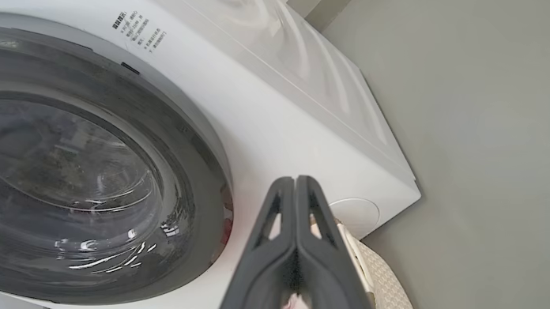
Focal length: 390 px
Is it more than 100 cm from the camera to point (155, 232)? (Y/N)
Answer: N
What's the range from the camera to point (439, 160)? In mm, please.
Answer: 654
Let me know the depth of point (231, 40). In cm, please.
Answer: 45.9
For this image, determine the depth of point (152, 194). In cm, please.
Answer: 58.2
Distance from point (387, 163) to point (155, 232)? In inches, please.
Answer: 14.8
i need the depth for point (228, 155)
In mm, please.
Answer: 518
